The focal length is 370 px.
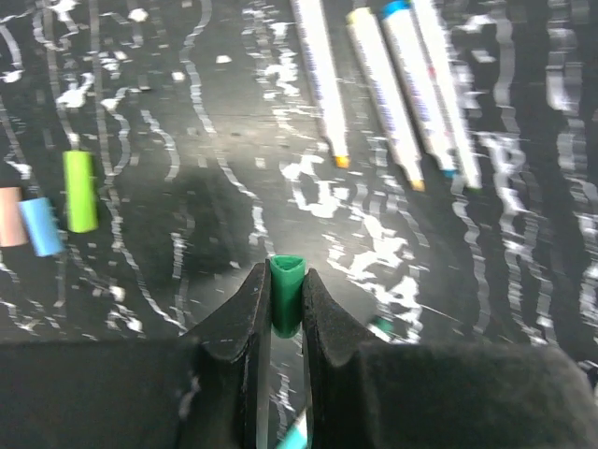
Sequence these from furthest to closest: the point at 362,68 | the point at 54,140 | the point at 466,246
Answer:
the point at 466,246 > the point at 362,68 > the point at 54,140

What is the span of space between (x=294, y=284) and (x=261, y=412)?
4.5cm

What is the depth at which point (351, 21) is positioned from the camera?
21.1 cm

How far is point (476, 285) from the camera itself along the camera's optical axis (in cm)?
26.0

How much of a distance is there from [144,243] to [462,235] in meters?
0.21

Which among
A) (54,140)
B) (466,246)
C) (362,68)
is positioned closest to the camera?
(54,140)

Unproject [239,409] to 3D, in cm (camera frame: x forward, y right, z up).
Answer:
(6.0, -0.9, -3.0)

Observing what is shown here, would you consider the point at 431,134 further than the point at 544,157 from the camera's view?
No

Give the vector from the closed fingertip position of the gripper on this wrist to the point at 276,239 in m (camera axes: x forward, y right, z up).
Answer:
(0.077, -0.008, 0.011)

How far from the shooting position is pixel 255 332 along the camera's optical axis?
0.08 metres

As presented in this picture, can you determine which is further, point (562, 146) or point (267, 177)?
point (562, 146)

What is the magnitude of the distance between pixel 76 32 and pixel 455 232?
25.5 centimetres

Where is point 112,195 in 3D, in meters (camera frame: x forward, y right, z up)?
(0.204, -0.100, 0.017)

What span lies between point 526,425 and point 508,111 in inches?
10.50

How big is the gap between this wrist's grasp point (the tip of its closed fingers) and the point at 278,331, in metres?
0.03

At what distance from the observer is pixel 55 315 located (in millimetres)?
207

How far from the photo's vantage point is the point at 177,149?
0.21 meters

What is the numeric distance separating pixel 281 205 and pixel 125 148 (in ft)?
0.31

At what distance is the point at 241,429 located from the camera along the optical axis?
2.75 inches

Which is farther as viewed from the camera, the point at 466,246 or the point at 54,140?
the point at 466,246

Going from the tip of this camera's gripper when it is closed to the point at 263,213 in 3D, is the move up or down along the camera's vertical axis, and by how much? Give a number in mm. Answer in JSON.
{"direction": "up", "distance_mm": 27}

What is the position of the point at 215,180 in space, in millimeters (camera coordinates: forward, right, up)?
(214, -45, 27)

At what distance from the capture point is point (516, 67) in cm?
24.1

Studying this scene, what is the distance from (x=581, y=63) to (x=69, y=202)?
1.104 feet

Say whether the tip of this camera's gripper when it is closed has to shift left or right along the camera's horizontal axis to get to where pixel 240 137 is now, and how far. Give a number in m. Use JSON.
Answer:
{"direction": "left", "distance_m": 0.028}

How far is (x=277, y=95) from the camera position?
0.701ft

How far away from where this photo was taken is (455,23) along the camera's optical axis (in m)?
0.23
